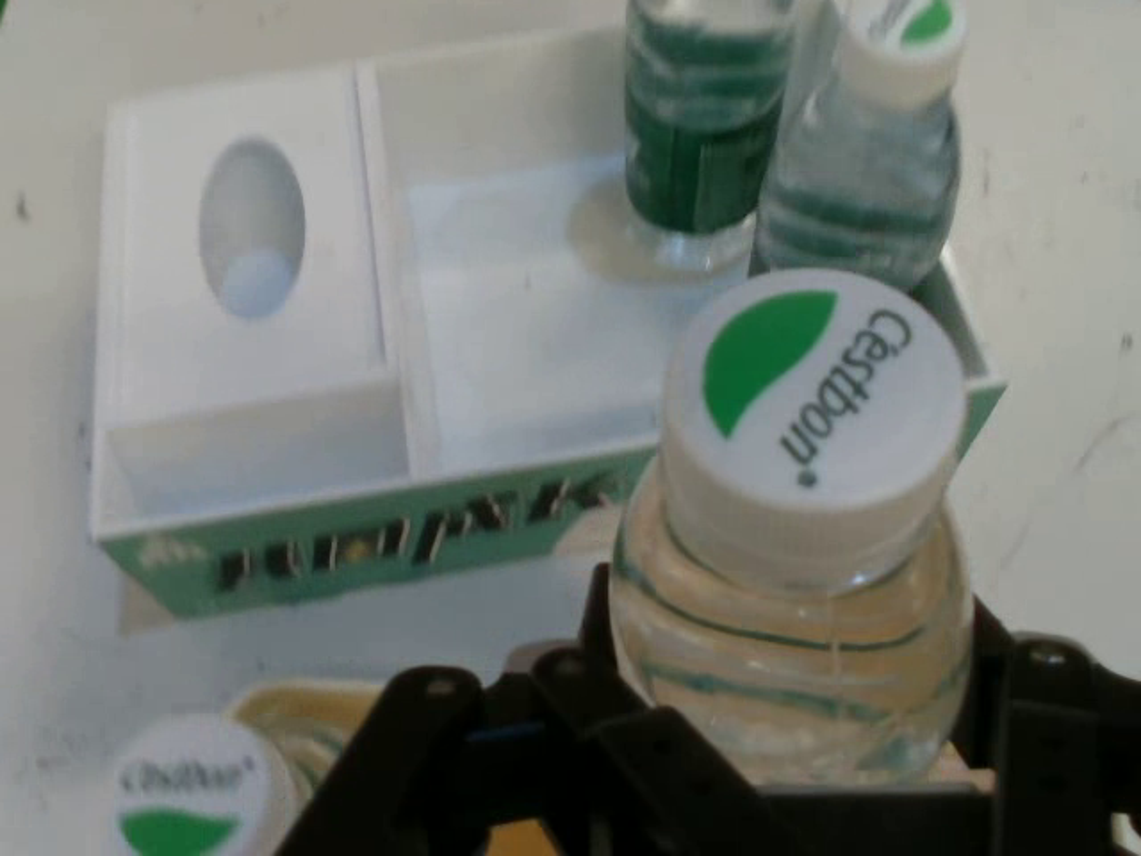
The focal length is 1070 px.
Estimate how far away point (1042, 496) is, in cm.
41.8
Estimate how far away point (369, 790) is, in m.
0.112
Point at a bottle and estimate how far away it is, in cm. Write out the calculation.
Pixel: (861, 182)
Edge pixels: (785, 128), (958, 148)
Apparent span = √((958 − 785)² + (148 − 128)²) = 174 px
Physical span ≈ 5.1 cm
Distance from the camera = focal length × physical span / apparent span = 1070 × 5.1 / 174 = 31.4 cm
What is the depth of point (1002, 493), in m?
0.420
